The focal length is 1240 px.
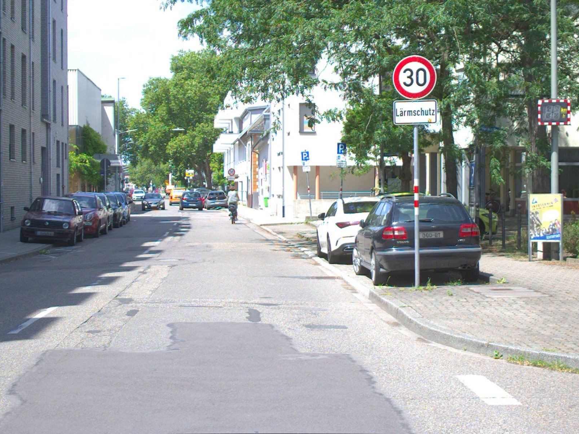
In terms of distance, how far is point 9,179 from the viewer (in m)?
41.6

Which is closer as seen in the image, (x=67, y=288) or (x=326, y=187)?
(x=67, y=288)

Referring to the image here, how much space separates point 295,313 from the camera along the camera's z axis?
15.6 metres

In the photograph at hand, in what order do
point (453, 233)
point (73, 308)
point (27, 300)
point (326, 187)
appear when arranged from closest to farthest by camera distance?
point (73, 308)
point (27, 300)
point (453, 233)
point (326, 187)

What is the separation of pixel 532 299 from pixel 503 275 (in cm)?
451

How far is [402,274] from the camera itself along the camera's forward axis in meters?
20.1

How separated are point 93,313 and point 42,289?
14.7 ft

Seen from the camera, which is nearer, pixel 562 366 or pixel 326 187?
pixel 562 366

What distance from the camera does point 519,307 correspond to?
1512 centimetres

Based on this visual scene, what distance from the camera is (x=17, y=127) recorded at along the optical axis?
141 ft

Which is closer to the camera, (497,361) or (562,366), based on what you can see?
(562,366)

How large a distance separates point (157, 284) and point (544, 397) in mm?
11382

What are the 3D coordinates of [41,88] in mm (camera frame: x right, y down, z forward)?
(-9841, -5066, 48958)

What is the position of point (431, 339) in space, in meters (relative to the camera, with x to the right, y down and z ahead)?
(1.52, 1.30, 13.30)

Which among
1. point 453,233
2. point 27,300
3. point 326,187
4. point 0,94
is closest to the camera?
point 27,300

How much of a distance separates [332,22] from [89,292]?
9.49 meters

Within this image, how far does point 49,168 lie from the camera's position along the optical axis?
170 ft

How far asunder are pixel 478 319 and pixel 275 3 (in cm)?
1659

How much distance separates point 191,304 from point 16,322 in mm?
2801

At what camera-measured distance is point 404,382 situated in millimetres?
9939

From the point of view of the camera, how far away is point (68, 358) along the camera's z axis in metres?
11.3

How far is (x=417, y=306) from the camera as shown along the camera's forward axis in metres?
15.4

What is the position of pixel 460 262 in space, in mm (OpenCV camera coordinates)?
(2652, 696, 19227)
